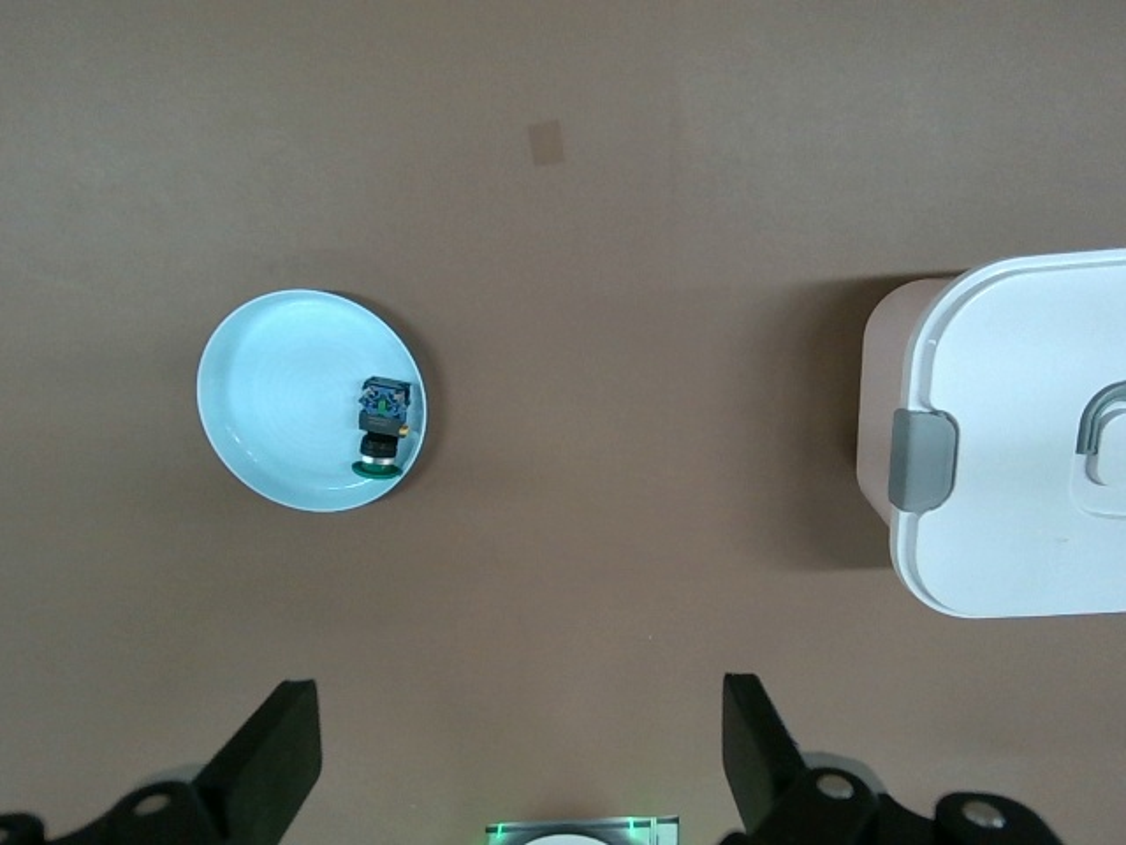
**Say the depth of the light blue plate at x=287, y=361.**
21.8 inches

**Judging by the image, how wide do you think the light blue plate at x=287, y=361 is?**
7.2 inches

